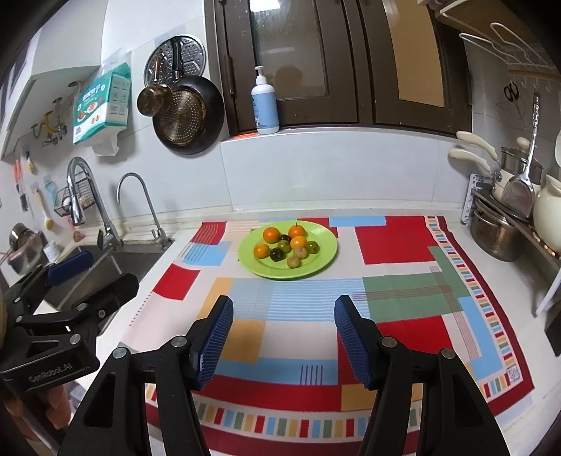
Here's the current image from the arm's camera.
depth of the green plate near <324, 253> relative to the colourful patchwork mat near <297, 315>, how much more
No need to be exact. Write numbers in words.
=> One hundred eleven millimetres
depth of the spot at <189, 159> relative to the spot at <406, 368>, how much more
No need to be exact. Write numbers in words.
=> Four hundred eighty-five millimetres
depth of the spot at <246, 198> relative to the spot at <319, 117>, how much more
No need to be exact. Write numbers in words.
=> Eighty-seven millimetres
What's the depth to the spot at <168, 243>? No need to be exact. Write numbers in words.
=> Six hundred two millimetres
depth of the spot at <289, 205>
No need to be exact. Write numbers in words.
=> Five hundred eighty-five millimetres
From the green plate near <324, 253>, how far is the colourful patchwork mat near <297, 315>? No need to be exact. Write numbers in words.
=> One hundred fifty-eight millimetres
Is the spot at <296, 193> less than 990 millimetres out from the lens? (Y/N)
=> Y
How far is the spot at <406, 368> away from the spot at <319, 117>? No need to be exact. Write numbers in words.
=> Five hundred eighty-six millimetres
